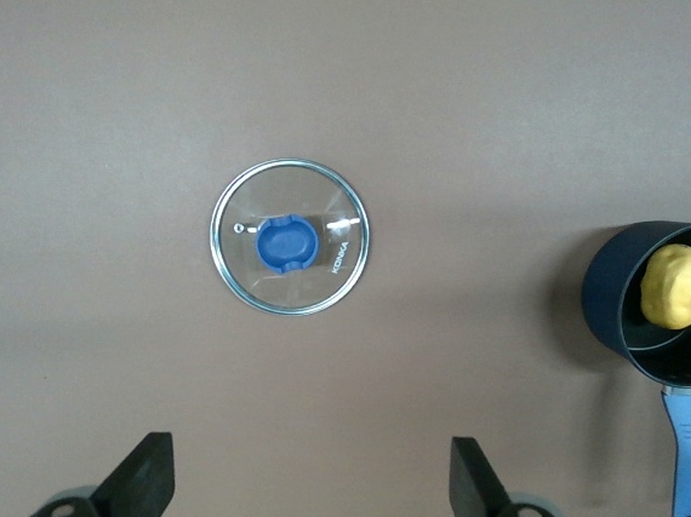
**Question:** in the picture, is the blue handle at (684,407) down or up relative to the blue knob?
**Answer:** Down

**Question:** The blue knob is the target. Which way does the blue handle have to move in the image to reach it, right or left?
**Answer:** Left

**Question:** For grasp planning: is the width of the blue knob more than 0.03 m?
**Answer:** Yes

